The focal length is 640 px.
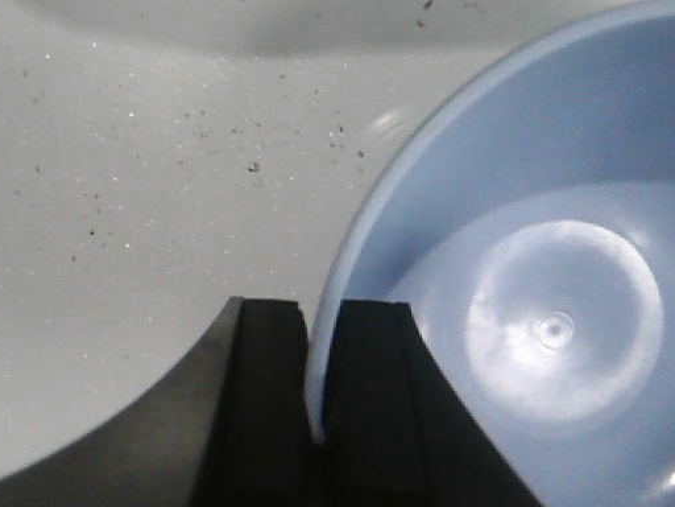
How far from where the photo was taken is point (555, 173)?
0.14m

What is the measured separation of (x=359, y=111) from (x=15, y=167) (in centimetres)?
8.4

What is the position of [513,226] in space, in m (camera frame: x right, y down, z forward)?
(0.042, -0.007, 0.155)

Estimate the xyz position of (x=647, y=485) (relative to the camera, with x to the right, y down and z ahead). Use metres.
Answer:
(0.074, 0.055, 0.162)

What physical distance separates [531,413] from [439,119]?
0.08m

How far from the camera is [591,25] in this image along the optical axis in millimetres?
104

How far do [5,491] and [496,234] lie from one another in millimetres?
117

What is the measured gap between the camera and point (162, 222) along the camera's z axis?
15.8 cm

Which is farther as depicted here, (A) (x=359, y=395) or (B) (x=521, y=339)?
(B) (x=521, y=339)

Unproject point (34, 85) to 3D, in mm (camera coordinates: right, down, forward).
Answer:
(-72, -40, 151)

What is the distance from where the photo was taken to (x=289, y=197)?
0.522 ft

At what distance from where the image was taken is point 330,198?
16.0 centimetres

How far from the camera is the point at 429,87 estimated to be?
0.16 m

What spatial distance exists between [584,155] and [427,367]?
7.0cm

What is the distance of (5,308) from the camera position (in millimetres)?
157

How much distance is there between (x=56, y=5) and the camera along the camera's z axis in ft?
0.49

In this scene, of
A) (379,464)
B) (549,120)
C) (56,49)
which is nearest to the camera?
(379,464)

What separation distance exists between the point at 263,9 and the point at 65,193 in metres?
0.07

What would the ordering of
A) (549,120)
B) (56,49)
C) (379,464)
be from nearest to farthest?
(379,464)
(549,120)
(56,49)

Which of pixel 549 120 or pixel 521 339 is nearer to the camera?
pixel 549 120

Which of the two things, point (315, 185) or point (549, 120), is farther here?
point (315, 185)

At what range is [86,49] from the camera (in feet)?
0.50

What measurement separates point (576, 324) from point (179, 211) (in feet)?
0.33
